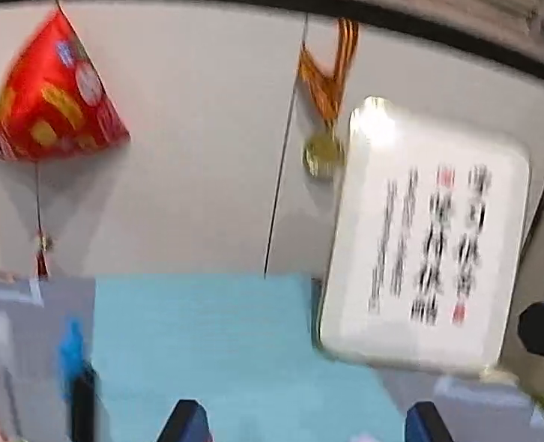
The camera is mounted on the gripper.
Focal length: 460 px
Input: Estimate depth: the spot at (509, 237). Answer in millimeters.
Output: 415 mm
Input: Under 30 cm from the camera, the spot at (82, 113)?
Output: no
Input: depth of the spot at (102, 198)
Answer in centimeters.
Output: 65.6 cm
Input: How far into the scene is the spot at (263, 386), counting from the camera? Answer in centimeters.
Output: 36.7 cm
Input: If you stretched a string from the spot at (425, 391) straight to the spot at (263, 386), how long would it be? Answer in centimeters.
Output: 15.0 cm
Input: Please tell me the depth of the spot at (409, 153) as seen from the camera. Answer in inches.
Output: 16.6 in
